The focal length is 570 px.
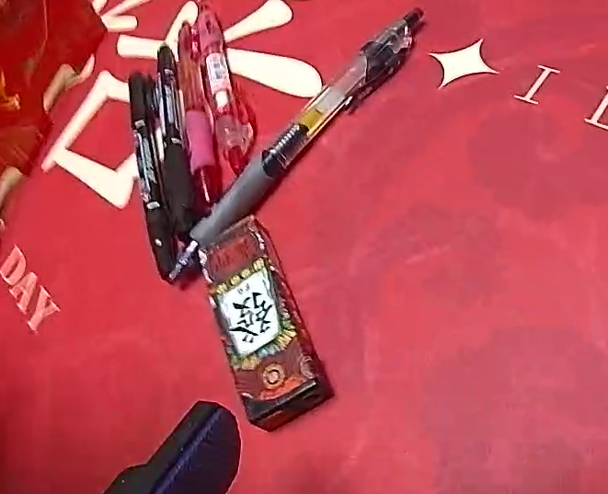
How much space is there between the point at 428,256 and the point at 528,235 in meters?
0.030

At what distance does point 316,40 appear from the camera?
244mm

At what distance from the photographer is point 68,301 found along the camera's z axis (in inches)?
9.07

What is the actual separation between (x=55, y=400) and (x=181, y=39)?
18.6 centimetres

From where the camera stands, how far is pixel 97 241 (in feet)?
0.788

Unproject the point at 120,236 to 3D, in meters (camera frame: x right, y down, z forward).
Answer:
(-0.079, -0.004, 0.234)

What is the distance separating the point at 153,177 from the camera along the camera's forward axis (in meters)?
0.229

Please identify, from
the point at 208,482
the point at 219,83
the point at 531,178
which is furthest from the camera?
the point at 219,83

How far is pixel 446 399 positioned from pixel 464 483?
0.023 m

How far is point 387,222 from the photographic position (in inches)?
6.95

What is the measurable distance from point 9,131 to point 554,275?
0.306m

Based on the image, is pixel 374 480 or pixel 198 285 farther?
pixel 198 285

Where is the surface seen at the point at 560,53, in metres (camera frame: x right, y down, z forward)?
(0.090, -0.072, 0.182)

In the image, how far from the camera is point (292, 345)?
0.517 ft

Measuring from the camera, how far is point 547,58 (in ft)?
0.600

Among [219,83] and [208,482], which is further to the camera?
[219,83]

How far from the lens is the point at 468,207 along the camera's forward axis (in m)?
0.166

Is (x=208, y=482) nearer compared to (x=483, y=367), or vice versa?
(x=208, y=482)

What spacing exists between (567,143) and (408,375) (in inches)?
3.45

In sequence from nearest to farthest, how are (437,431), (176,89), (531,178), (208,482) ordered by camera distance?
(208,482)
(437,431)
(531,178)
(176,89)

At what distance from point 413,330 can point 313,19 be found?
16.7 centimetres

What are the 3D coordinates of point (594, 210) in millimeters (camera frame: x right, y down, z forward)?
(83, -11, 147)

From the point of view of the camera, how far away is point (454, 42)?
20.6 cm
